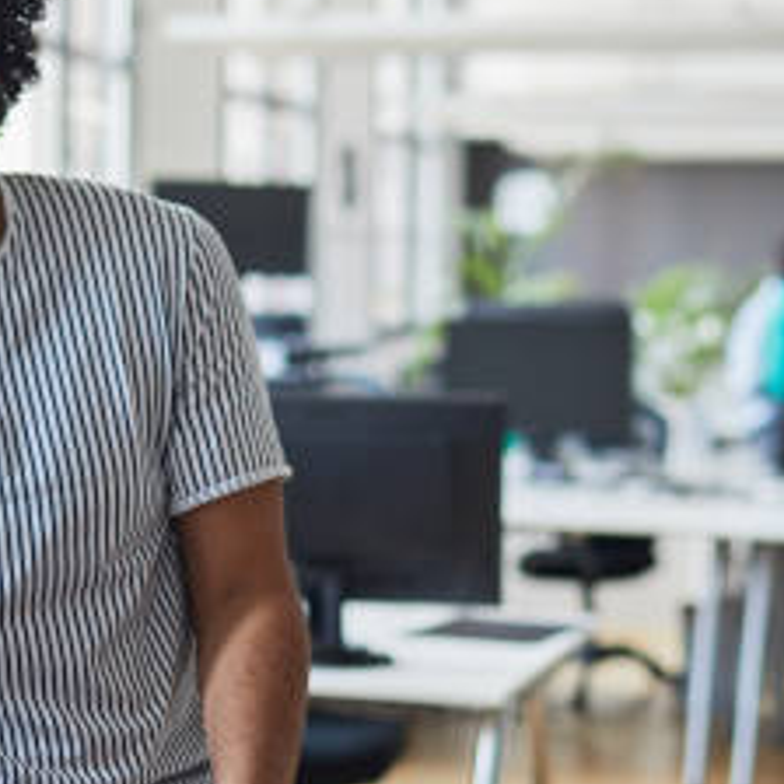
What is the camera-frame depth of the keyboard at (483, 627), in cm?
356.8
